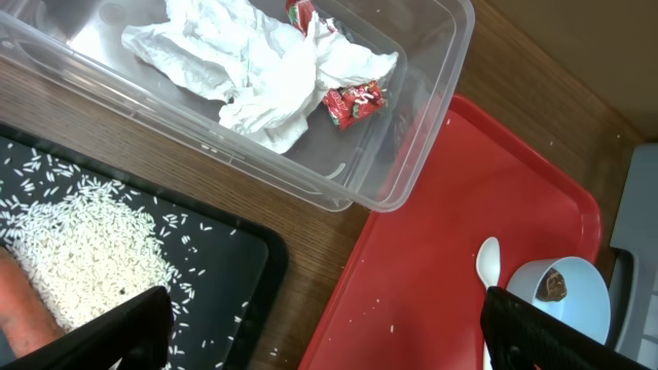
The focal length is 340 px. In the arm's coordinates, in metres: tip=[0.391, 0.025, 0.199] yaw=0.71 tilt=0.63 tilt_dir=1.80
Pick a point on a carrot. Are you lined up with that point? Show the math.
Carrot: pixel (28, 325)
Where the gripper would land, going straight down: (251, 245)
Error right in the image ≈ -0.147 m
Error up in the image ≈ -0.049 m
Image right, in the arm's axes = (cos(yaw), sin(yaw)) = (cos(0.71), sin(0.71)) = (0.758, 0.652)
Image up, in the arm's axes = (-sin(yaw), cos(yaw)) = (-0.652, 0.758)
Move = error right × image right + error up × image up = -0.147 × (0.758, 0.652) + (-0.049) × (-0.652, 0.758) = (-0.079, -0.133) m
Target = tip + move = (0.391, 0.025) + (-0.079, -0.133) = (0.312, -0.108) m
Distance to move = √((-0.079)² + (-0.133)²) = 0.155 m
Lined up (within 0.02 m)? 0.155 ≥ 0.02, so no
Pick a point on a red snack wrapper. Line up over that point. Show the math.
Red snack wrapper: pixel (353, 102)
Where the gripper would land, going straight down: (251, 245)
Error right in the image ≈ 0.088 m
Error up in the image ≈ 0.133 m
Image right, in the arm's axes = (cos(yaw), sin(yaw)) = (cos(0.71), sin(0.71)) = (0.758, 0.652)
Image up, in the arm's axes = (-sin(yaw), cos(yaw)) = (-0.652, 0.758)
Move = error right × image right + error up × image up = 0.088 × (0.758, 0.652) + 0.133 × (-0.652, 0.758) = (-0.020, 0.158) m
Target = tip + move = (0.391, 0.025) + (-0.020, 0.158) = (0.371, 0.183) m
Distance to move = √((-0.020)² + 0.158²) = 0.159 m
Already lined up (within 0.02 m)? 0.159 ≥ 0.02, so no
